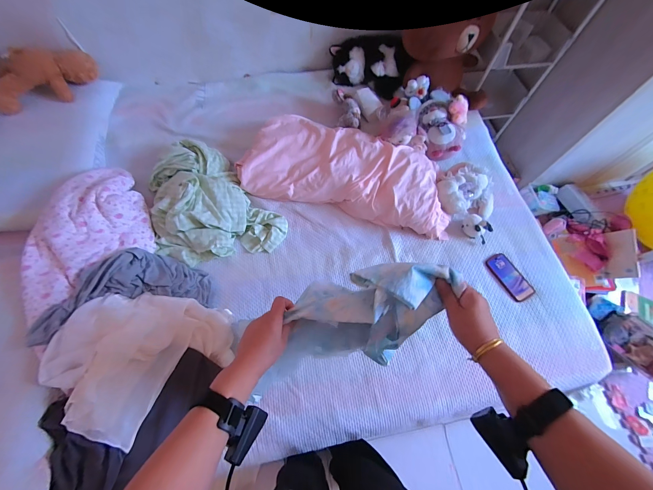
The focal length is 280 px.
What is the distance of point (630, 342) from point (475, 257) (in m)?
1.017

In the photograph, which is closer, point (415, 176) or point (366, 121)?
point (415, 176)

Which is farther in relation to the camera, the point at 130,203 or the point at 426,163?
the point at 426,163

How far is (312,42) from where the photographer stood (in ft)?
4.319

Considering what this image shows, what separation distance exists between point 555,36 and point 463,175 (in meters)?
0.983

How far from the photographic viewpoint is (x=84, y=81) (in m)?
1.153

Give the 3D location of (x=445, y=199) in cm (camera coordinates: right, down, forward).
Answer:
(45.4, -17.4, 105.5)

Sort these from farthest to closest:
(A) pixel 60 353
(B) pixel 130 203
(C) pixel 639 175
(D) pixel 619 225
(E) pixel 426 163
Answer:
(C) pixel 639 175 → (D) pixel 619 225 → (E) pixel 426 163 → (B) pixel 130 203 → (A) pixel 60 353

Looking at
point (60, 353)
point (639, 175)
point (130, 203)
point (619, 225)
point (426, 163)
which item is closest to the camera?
point (60, 353)

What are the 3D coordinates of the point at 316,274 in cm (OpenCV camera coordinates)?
(-3.5, 10.6, 98.3)

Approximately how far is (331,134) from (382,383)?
907 millimetres

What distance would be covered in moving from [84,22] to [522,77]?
6.906ft

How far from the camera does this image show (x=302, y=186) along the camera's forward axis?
104.8 centimetres

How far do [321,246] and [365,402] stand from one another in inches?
20.78

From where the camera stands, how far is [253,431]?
392 mm

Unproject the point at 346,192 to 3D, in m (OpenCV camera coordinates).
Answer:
(0.075, -0.197, 1.033)

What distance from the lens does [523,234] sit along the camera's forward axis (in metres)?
1.088

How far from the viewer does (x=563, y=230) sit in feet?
5.214

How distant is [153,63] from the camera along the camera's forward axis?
4.191ft

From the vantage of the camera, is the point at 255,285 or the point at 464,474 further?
the point at 464,474

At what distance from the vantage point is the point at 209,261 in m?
1.006

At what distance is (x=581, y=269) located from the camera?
1.524 m

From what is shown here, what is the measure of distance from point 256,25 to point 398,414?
1.633 m
